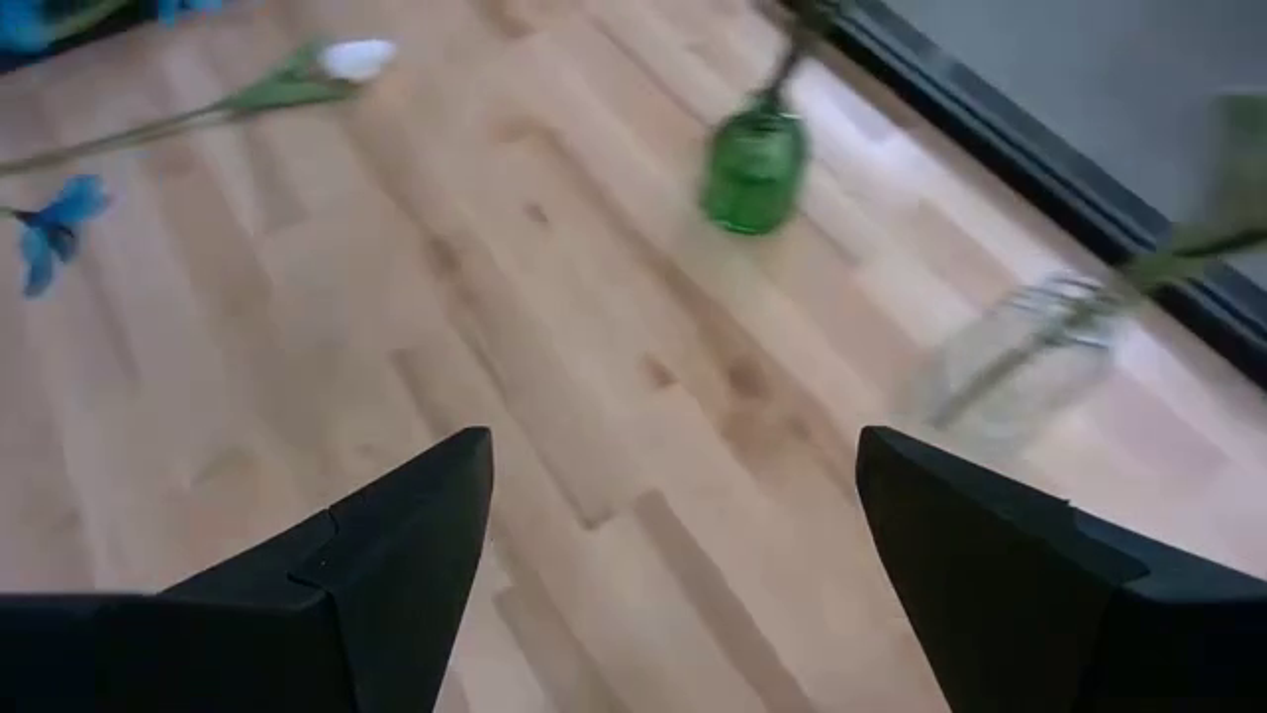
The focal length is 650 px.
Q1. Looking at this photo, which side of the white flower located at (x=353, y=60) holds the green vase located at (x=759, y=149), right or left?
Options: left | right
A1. right

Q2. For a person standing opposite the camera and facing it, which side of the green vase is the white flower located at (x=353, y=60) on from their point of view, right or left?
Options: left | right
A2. right

